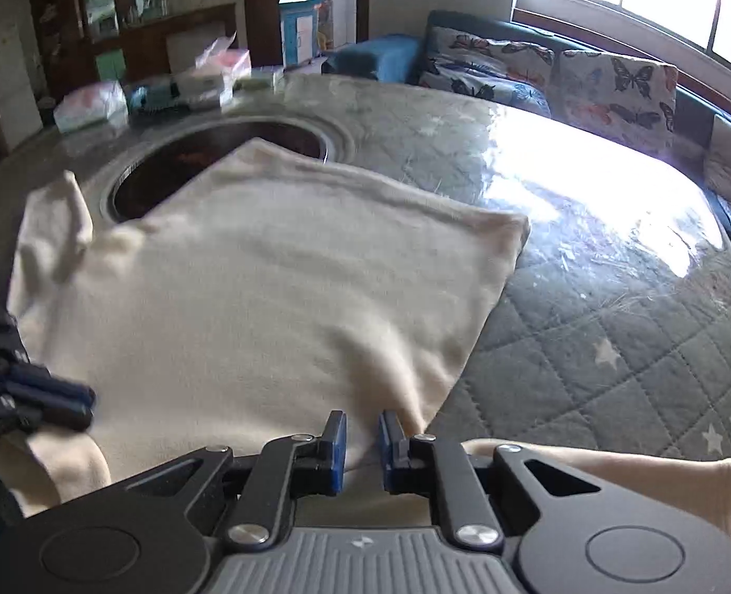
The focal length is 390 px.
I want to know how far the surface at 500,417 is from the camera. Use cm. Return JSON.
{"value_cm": 18.2}
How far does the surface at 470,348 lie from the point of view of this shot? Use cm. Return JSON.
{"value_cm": 20.2}
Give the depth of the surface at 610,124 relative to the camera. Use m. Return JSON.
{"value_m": 1.402}
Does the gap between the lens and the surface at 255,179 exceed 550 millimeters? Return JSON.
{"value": false}
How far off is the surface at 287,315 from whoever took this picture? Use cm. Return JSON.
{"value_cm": 22.0}
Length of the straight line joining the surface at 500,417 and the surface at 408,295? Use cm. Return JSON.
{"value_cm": 8.9}
